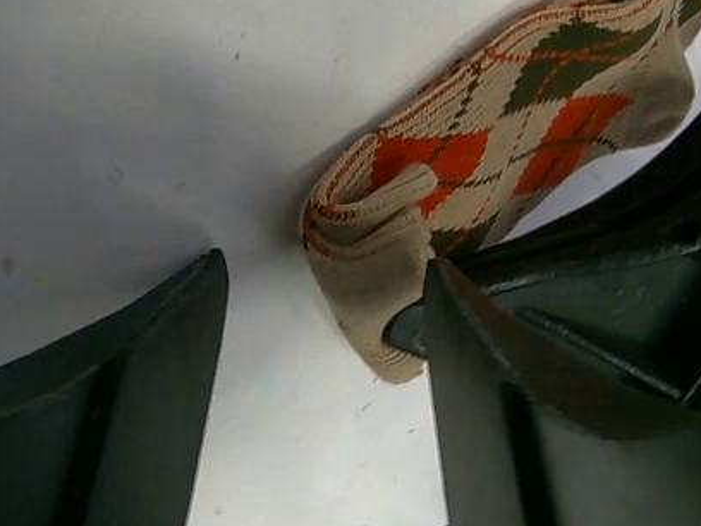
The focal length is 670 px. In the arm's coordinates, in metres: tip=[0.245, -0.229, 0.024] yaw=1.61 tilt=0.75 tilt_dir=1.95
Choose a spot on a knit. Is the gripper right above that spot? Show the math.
Knit: at (581, 81)
Where the gripper would land: (276, 232)
Gap right in the picture: about 0.098 m
Gap up in the picture: about 0.012 m
Picture right, in the arm's axes = (cos(yaw), sin(yaw)) = (cos(1.61), sin(1.61)) = (-0.039, 0.999)
Picture up, in the arm's axes = (-sin(yaw), cos(yaw)) = (-0.999, -0.039)
Move = gap right * picture right + gap up * picture up = 0.098 * (-0.039, 0.999) + 0.012 * (-0.999, -0.039) = (-0.016, 0.097) m
Target = tip + move = (0.245, -0.229) + (-0.016, 0.097) = (0.229, -0.132) m
Distance to move = sqrt((-0.016)^2 + 0.097^2) = 0.098 m
Lined up (within 0.02 m)? 0.098 >= 0.02, so no
